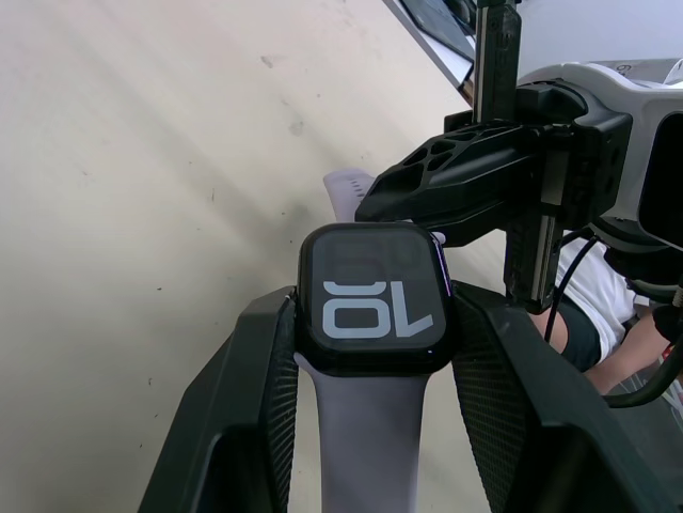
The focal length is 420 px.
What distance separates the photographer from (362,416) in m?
0.086

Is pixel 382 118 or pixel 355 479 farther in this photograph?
pixel 382 118

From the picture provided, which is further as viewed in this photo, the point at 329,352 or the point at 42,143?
the point at 42,143

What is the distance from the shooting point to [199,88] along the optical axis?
19.7 centimetres

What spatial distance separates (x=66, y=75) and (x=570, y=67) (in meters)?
0.185

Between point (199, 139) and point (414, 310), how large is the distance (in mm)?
136

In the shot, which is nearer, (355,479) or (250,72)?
(355,479)

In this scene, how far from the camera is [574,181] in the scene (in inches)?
5.20

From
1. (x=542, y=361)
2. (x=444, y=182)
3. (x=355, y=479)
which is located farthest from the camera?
(x=444, y=182)

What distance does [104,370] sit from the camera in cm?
11.3

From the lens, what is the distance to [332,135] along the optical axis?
0.260 meters

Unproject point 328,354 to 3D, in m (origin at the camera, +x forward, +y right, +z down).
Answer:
(0.082, -0.002, 0.019)

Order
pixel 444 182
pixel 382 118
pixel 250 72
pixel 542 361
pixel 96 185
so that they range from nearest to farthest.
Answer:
pixel 542 361, pixel 444 182, pixel 96 185, pixel 250 72, pixel 382 118

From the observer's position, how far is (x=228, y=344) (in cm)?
7.2

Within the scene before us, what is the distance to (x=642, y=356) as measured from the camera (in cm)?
92.0

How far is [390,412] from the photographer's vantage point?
0.086 m

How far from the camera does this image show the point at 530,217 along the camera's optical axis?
5.85 inches

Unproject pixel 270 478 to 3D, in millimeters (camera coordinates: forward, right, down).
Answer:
(63, -10, 34)

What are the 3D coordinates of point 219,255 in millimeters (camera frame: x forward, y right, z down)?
(158, -45, 0)

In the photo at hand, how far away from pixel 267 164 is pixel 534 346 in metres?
0.163

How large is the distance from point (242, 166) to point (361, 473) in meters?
0.143

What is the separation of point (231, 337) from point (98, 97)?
13.3 centimetres
